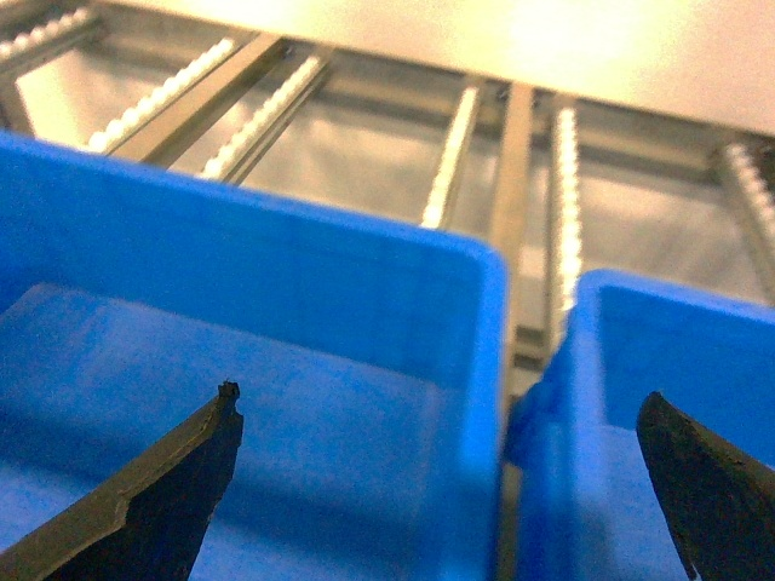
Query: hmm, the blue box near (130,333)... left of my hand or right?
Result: left
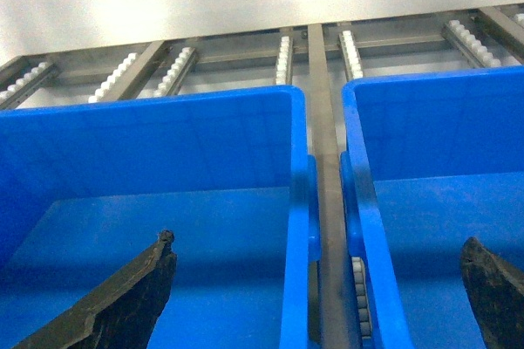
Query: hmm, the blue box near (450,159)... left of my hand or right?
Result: right
